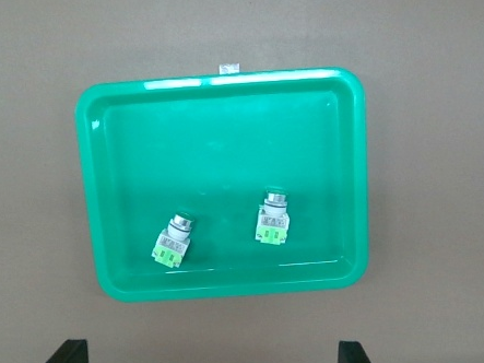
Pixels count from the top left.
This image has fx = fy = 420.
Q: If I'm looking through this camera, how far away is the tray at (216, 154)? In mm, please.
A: About 522 mm from the camera.
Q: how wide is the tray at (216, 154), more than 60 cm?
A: No
